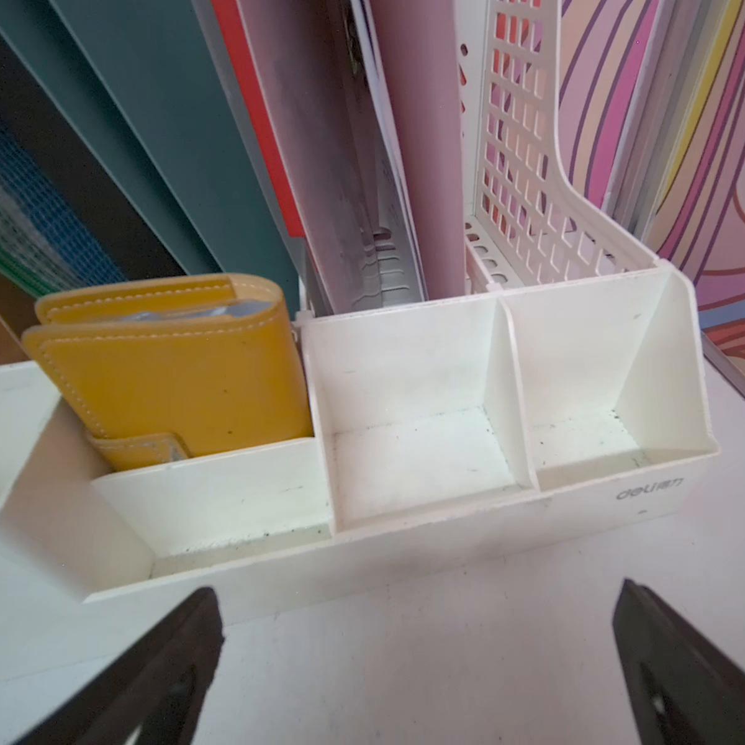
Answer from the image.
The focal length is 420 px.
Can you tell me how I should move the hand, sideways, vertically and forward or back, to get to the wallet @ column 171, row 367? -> 84 mm to the left, 29 mm up, 57 mm forward
